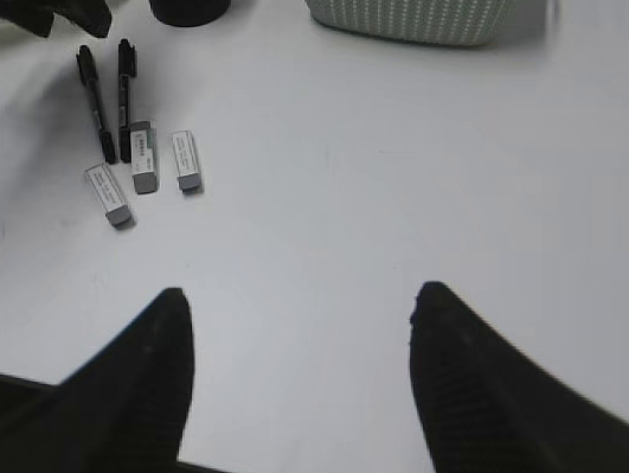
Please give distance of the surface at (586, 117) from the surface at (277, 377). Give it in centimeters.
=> 30.9 centimeters
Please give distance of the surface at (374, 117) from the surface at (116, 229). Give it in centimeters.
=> 21.1 centimeters
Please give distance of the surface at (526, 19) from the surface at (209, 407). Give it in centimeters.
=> 42.3 centimeters
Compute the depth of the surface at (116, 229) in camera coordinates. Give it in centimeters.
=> 40.2 centimeters
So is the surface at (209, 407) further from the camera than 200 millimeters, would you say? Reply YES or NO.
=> YES
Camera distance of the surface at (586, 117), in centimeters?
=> 45.0 centimeters
